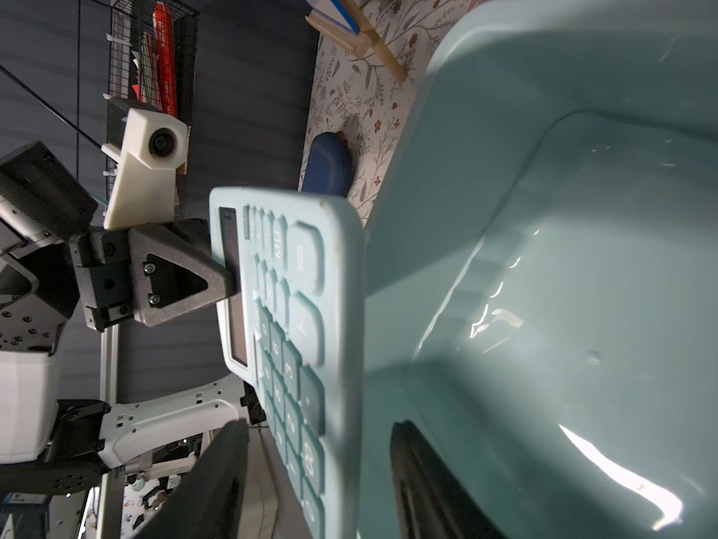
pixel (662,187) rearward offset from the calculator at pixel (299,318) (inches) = 4.4
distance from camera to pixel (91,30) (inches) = 18.2
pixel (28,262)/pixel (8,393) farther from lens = pixel (8,393)
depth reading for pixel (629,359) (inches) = 8.6
